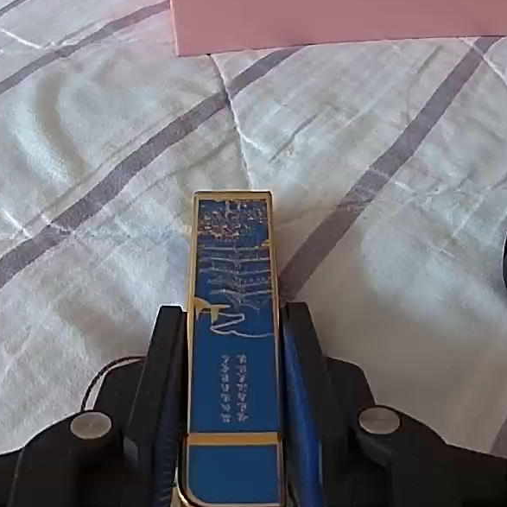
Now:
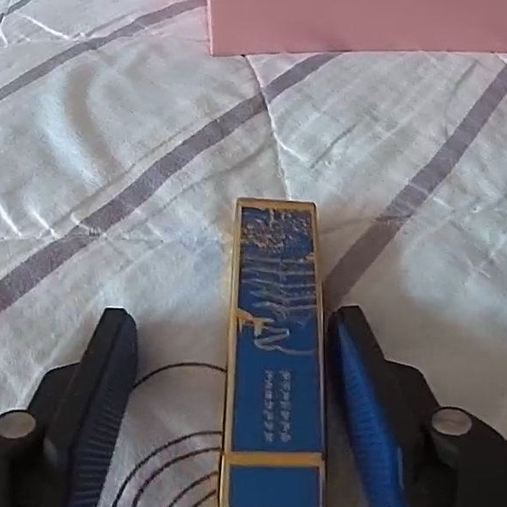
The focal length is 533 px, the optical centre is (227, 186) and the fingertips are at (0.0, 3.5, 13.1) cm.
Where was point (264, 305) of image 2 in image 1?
[220, 292]
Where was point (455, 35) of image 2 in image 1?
[421, 24]
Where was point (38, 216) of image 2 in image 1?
[11, 218]
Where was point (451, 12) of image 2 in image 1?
[413, 0]
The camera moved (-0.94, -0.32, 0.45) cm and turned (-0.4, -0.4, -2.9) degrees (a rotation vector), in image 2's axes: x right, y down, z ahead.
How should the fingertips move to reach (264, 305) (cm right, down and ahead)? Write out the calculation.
Match in image 1: (220, 292)
Lens distortion: small
Without the rotation = (220, 292) rotated by (0.4, 0.4, 2.9) degrees = (218, 288)
Shift in x = 218 − 264 = -46 px
Pixels from centre = 218 − 227 = -9 px
Depth = (focal length × move right − pixels from centre × move ahead) ÷ shift = (533 × (-0.94) − (-9) × 0.45) ÷ (-46) = (-501.02 − (-4.05)) ÷ (-46) = -496.97 ÷ (-46) = 10.8 cm
Right of the camera = (x − centre x) × depth ÷ focal length = (264 − 227) × 10.8 ÷ 533 = 0.7 cm
Down from the camera = (y − centre y) × depth ÷ focal length = (305 − 186) × 10.8 ÷ 533 = 2.4 cm
Offset = (right, down, depth) − fingertips = (0.7, 2.4, 10.8) − (0.0, 3.5, 13.1) = (0.7, -1.1, -2.3) cm
Between the fingers? maybe
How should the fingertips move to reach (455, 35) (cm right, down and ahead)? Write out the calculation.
Match in image 1: (421, 24)
Lens distortion: too large to triangulate
Estimated depth ≈ 19.7 cm
Right of the camera ≈ 9.3 cm
Down from the camera ≈ -6.1 cm
Offset = (right, down, depth) − fingertips = (9.3, -6.1, 19.7) − (0.0, 3.5, 13.1) = (9.3, -9.6, 6.6) cm
Between the fingers? no
